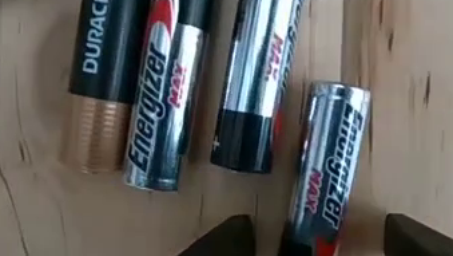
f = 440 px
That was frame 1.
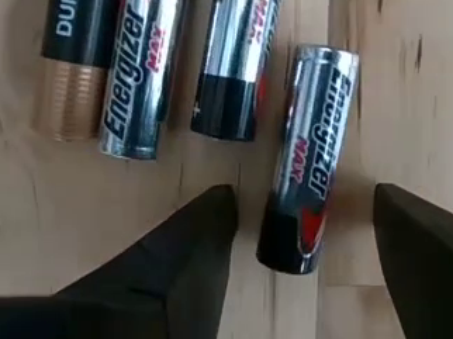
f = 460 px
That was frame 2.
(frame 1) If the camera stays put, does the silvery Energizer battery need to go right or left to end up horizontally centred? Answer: left
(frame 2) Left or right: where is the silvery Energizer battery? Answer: right
